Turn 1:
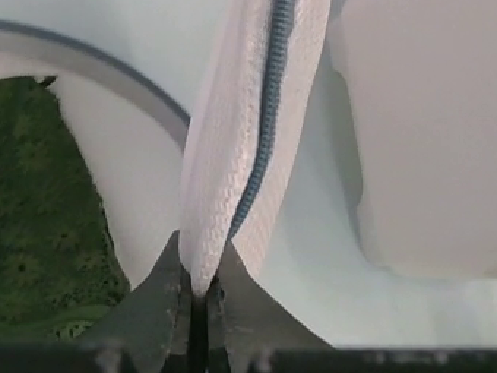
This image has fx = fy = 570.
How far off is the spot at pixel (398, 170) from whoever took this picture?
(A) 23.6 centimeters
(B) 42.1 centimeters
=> B
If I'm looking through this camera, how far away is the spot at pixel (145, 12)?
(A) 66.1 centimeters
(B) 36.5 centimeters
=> B
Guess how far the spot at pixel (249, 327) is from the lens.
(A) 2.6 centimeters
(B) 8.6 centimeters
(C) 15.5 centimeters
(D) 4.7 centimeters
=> B
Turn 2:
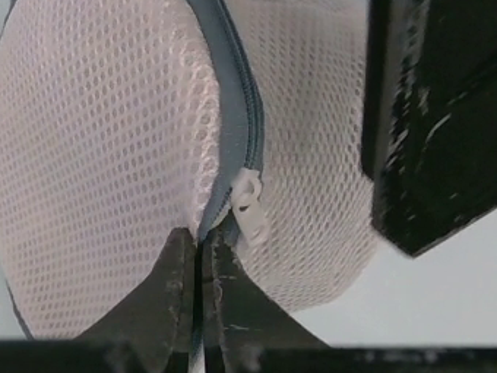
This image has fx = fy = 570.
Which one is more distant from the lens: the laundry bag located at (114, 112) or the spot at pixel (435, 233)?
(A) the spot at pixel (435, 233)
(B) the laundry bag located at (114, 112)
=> B
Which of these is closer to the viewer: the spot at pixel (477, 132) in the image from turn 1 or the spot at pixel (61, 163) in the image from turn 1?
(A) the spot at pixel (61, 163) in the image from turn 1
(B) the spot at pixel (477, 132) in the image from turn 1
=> A
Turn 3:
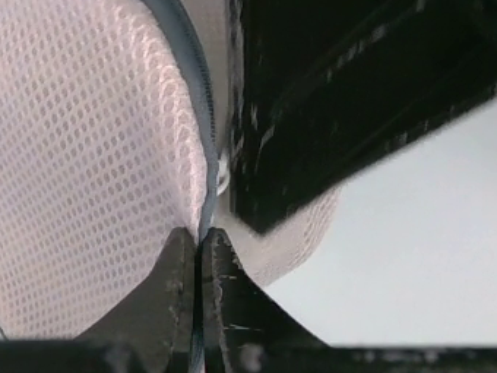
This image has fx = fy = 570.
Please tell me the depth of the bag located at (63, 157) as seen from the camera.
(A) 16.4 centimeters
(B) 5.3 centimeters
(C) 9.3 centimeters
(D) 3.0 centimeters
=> A
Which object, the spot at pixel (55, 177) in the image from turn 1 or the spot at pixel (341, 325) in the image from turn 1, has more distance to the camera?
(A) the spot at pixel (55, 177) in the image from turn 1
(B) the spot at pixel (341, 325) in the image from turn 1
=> B
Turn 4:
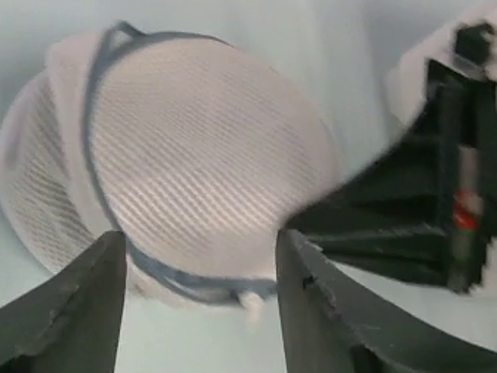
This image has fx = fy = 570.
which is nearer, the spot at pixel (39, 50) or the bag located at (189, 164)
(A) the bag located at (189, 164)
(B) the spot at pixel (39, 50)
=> A
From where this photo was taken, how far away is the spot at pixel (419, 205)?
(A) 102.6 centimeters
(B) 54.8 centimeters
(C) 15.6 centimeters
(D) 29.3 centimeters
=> D
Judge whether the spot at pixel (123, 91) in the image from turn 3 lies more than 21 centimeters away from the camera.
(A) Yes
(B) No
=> B
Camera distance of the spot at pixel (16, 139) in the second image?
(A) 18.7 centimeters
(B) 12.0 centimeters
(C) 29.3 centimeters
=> A
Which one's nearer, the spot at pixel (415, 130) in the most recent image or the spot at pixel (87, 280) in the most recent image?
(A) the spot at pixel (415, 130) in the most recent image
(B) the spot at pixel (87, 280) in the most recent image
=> B
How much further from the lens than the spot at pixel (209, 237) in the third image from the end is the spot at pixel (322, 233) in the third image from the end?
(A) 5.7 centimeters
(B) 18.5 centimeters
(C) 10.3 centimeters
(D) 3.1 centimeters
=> D
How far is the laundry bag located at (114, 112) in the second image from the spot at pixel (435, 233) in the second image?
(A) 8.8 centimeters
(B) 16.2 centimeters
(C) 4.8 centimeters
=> A
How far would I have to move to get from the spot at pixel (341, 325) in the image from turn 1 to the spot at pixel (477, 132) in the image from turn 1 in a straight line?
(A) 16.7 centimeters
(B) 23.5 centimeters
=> A
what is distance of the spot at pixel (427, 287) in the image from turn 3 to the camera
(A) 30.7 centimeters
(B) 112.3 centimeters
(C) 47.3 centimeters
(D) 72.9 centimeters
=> A
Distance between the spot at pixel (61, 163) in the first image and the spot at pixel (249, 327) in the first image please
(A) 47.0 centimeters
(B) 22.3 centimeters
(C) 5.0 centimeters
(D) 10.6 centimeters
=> B
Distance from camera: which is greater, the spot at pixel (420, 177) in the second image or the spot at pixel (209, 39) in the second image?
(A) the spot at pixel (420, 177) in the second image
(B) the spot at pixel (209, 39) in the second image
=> B
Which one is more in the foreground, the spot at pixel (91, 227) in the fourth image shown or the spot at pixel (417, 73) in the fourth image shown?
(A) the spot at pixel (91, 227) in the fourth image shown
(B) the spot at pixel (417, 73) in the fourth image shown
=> A
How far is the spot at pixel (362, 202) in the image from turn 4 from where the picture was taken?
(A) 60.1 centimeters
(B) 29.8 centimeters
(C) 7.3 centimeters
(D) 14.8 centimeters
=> B
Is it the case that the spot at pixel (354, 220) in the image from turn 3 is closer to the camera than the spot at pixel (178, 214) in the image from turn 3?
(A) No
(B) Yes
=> A
